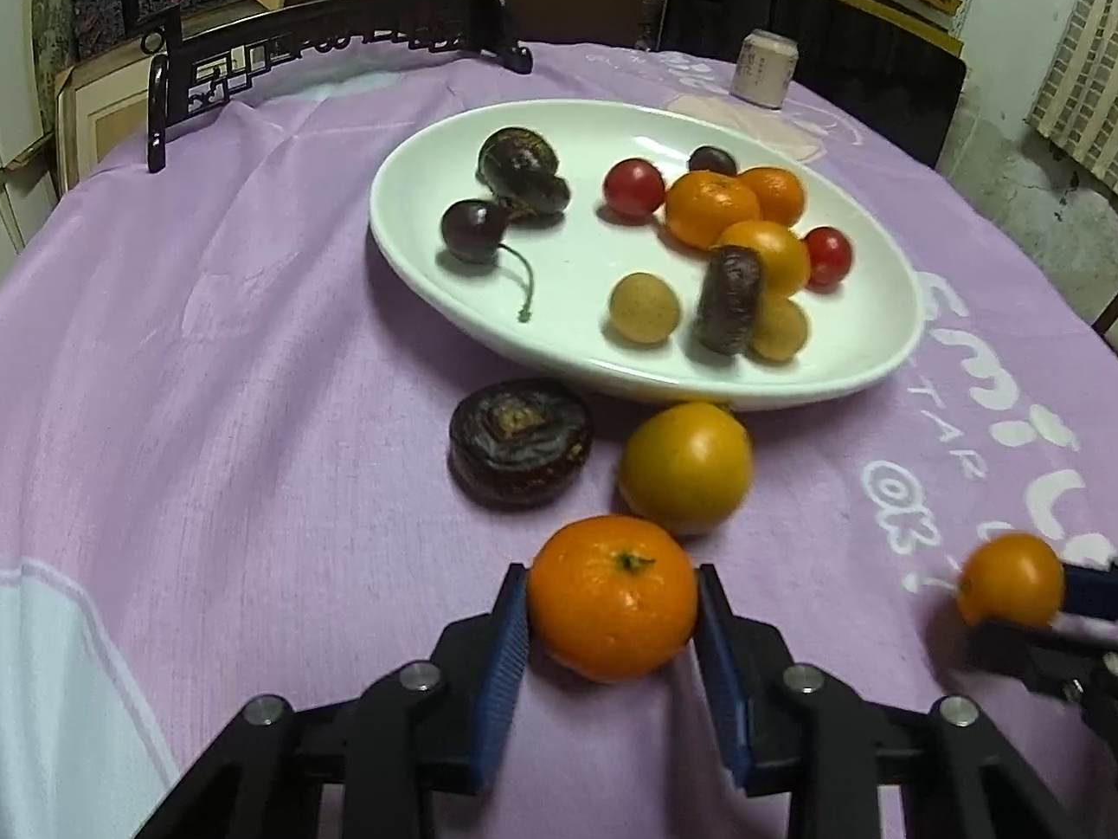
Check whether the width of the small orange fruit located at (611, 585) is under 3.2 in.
yes
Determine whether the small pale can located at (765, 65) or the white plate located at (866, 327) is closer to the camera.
The white plate is nearer.
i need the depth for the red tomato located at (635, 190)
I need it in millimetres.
It's 229 mm away.
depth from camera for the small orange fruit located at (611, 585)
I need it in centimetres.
The depth is 10.2 cm.
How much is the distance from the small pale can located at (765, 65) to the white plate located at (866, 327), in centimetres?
approx 44.3 cm
